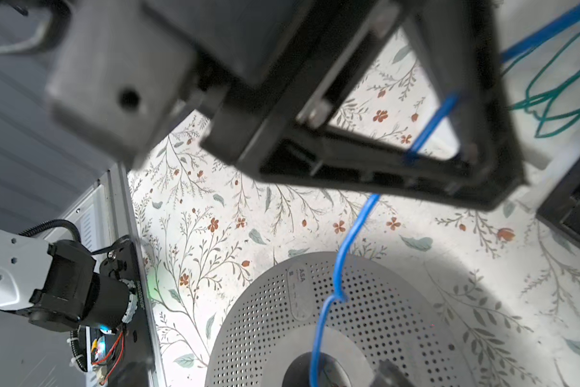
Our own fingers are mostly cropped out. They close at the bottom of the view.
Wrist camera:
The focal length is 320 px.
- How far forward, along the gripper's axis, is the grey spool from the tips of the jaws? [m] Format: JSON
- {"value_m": 0.099}
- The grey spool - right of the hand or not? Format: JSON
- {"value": true}
